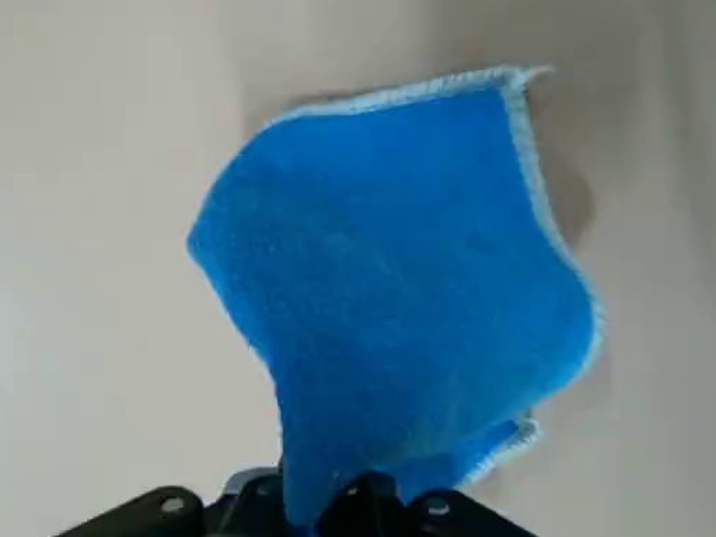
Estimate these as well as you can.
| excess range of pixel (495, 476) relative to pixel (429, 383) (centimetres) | 8.1 |
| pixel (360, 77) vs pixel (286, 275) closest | pixel (286, 275) |
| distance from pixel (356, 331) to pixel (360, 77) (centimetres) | 8.5 |
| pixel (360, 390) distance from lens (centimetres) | 12.7 |
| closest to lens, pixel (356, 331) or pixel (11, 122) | pixel (356, 331) |
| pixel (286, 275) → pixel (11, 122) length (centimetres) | 14.8 |
